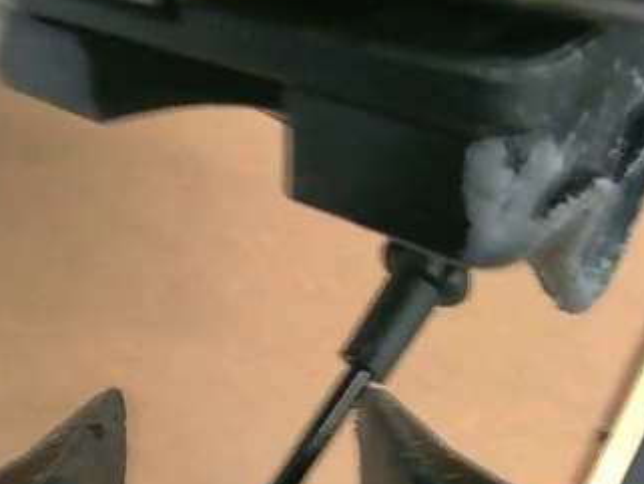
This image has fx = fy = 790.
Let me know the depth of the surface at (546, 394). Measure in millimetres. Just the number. 373
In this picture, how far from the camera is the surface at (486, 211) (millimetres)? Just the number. 61
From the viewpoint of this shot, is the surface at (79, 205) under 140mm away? no
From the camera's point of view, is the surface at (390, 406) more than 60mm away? yes
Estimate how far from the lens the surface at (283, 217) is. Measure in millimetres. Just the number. 334
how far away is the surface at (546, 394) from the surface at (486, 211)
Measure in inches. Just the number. 13
